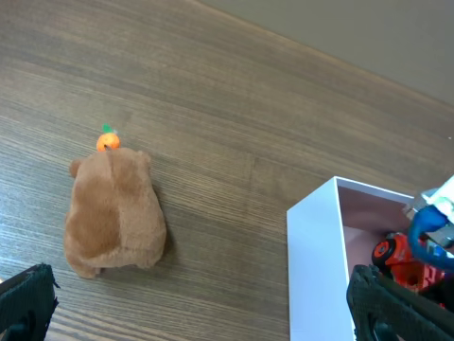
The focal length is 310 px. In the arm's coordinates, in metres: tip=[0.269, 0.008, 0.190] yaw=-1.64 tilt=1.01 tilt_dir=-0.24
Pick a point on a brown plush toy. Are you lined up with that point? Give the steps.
Brown plush toy: at (114, 235)
Spot straight below the gripper: (138, 325)
Error right in the picture ~ -0.030 m
Error up in the picture ~ 0.052 m
Picture right, in the arm's axes = (cos(yaw), sin(yaw)) = (cos(-1.64), sin(-1.64)) = (-0.069, -0.998)
Picture up, in the arm's axes = (-sin(yaw), cos(yaw)) = (0.998, -0.069)
Move = error right * picture right + error up * picture up = -0.030 * (-0.069, -0.998) + 0.052 * (0.998, -0.069) = (0.054, 0.026) m
New position = tip + move = (0.269, 0.008) + (0.054, 0.026) = (0.323, 0.034) m
Distance to move = sqrt(0.054**2 + 0.026**2) = 0.060 m
Lined up (within 0.02 m)? 0.060 >= 0.02, so no
